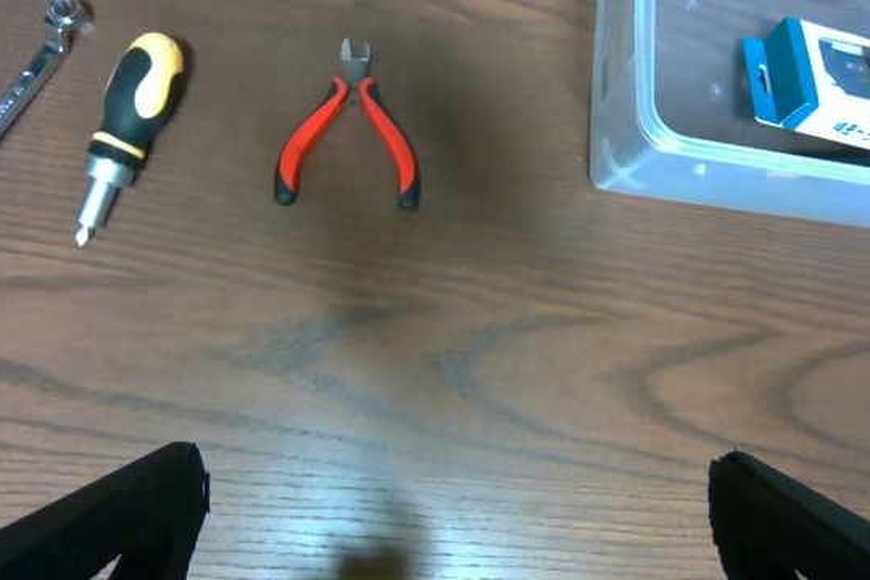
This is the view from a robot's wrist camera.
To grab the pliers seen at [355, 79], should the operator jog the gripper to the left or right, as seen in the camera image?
Left.

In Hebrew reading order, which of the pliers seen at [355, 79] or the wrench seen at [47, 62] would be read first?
The pliers.

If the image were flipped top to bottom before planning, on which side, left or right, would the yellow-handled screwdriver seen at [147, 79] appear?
Left.

